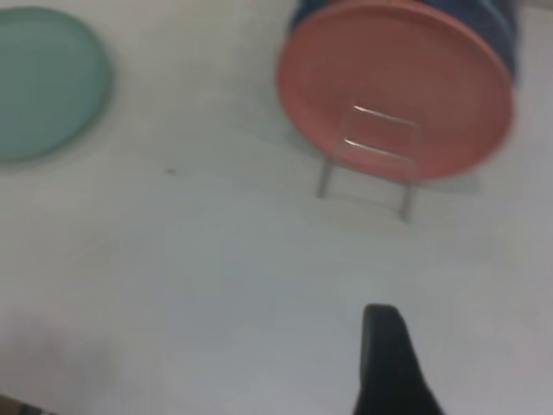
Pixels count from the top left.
The z-distance from the camera to point column 123, row 243 is 511 mm.
The camera is separated from point column 236, row 325 by 474 mm.
In this image, the depth of point column 452, row 207 is roughly 519 mm.
The z-distance from the camera to point column 431, row 98 is 454 mm.
By my estimate, point column 270, row 287 is 488 mm from the camera.
